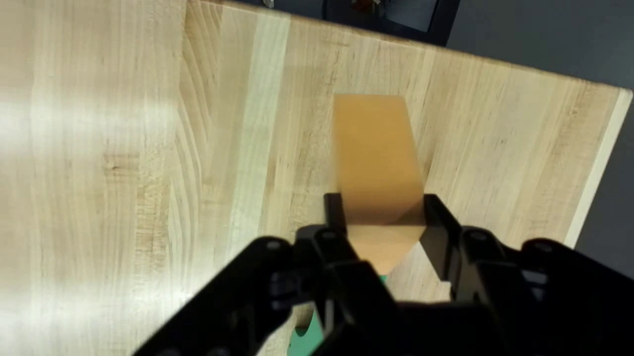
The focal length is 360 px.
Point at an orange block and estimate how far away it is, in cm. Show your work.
Location: (379, 153)
Endpoints: (336, 186), (422, 179)
Size in pixels = sqrt((422 - 336)**2 + (186 - 179)**2) = 86 px
Physical size ~ 3.9 cm
Distance from the camera = focal length * physical size / size in pixels = 360 * 3.9 / 86 = 16.3 cm
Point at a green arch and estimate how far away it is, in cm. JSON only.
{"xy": [304, 340], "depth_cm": 33.7}
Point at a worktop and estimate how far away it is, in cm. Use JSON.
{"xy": [148, 198], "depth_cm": 31.0}
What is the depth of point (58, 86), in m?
0.273
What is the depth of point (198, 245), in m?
0.331
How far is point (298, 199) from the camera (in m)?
0.337
